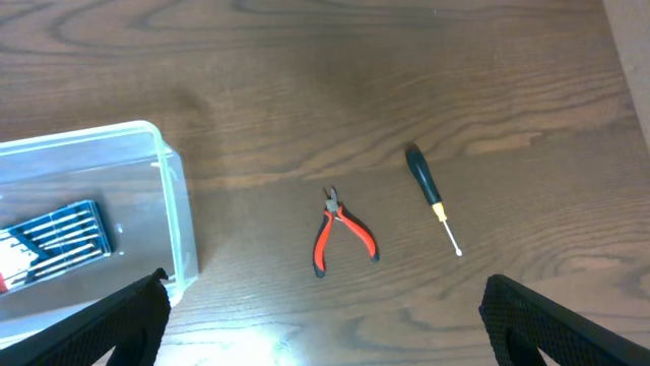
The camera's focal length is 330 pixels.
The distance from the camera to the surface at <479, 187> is 45 cm.
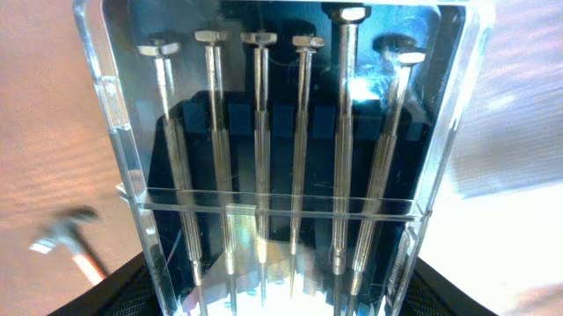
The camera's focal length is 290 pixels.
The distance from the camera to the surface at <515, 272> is 26 cm.
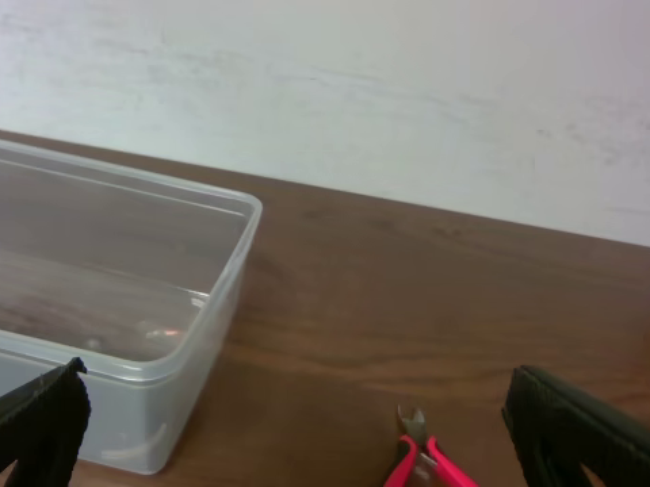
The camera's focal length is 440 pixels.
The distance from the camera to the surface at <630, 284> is 55 cm.
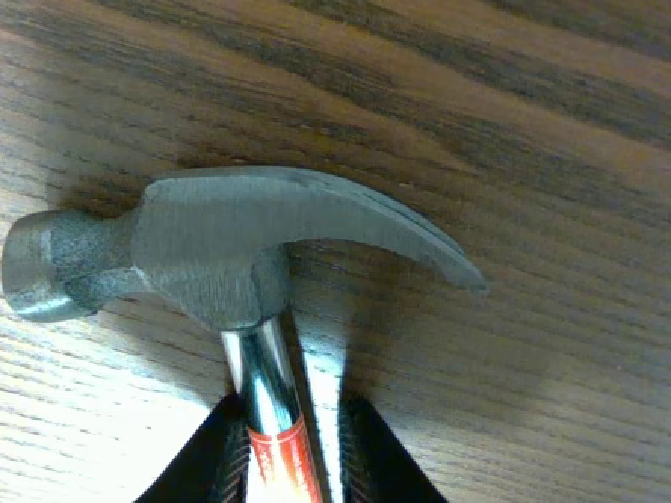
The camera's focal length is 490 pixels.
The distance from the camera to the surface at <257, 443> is 9 cm.
